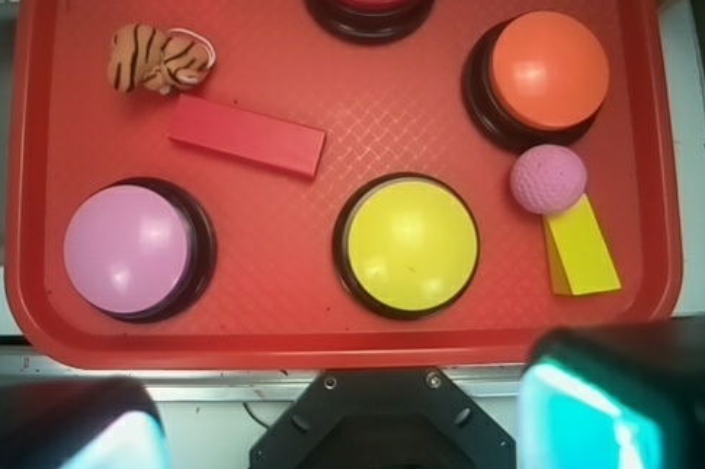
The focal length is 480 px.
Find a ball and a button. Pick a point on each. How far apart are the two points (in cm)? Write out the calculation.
Ball: pixel (547, 180), depth ~ 26.4 cm
Button: pixel (130, 250), depth ~ 25.6 cm
Difference in the image plane ~ 23.1 cm
Depth difference = 26.4 - 25.6 = 0.8 cm
Distance = sqrt(difference in the image plane**2 + depth difference**2) = sqrt(23.1**2 + 0.8**2) = 23.1 cm
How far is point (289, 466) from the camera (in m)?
0.264
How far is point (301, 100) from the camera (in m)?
0.300
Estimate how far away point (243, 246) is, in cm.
29.1
